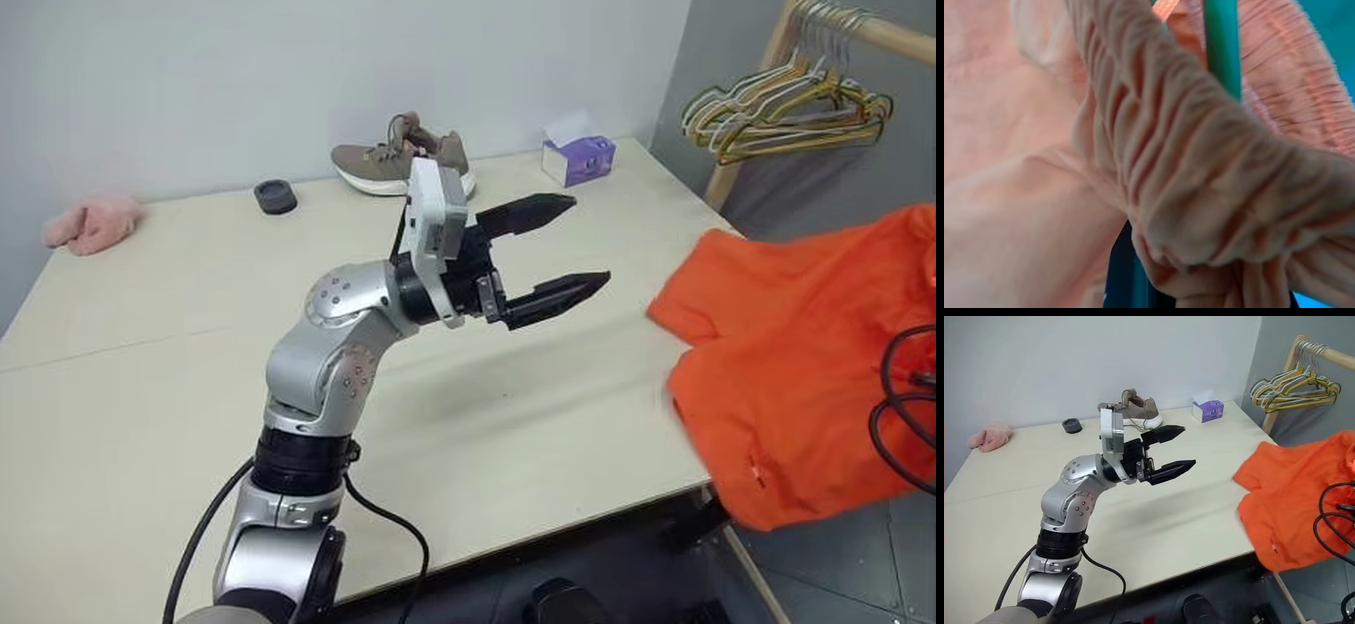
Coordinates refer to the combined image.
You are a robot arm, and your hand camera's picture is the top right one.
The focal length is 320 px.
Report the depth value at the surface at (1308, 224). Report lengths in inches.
Roughly 2.8 in from the viewpoint.
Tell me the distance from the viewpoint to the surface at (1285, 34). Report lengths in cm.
About 16.6 cm from the camera.
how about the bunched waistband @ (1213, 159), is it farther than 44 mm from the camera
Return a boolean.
true
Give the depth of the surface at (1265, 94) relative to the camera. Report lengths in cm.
The depth is 16.5 cm.
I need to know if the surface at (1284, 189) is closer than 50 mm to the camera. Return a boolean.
false
